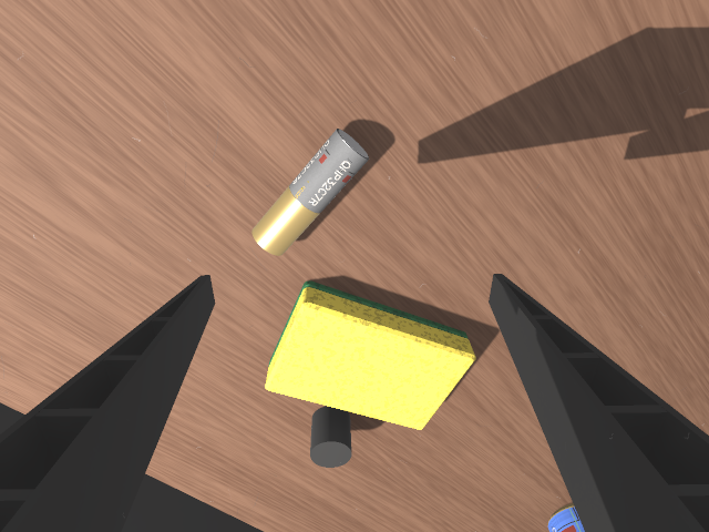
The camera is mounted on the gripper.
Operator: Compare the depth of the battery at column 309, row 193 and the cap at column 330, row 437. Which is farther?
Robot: cap
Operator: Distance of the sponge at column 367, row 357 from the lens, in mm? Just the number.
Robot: 259
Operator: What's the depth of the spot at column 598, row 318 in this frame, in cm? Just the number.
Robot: 28.4
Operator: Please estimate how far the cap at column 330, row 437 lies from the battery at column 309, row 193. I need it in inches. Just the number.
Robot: 6.8
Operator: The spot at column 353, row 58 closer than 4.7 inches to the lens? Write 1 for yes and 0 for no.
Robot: 0
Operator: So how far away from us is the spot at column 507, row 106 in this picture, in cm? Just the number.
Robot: 21.1
